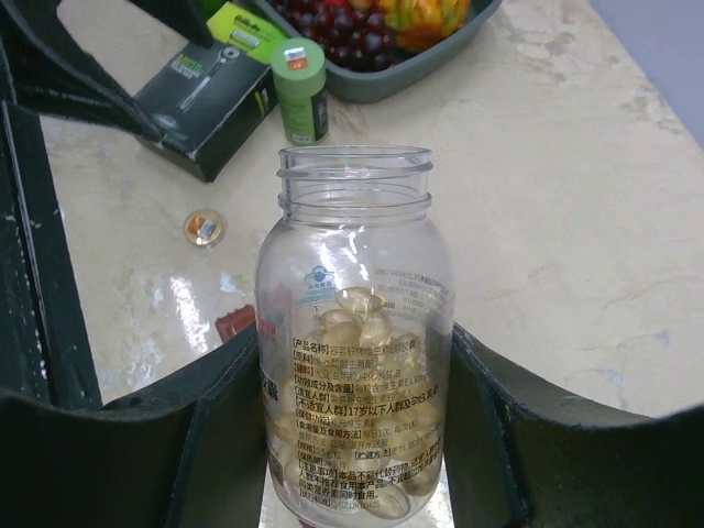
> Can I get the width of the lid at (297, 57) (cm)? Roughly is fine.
about 5 cm
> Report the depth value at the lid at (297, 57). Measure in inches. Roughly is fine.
about 15 in
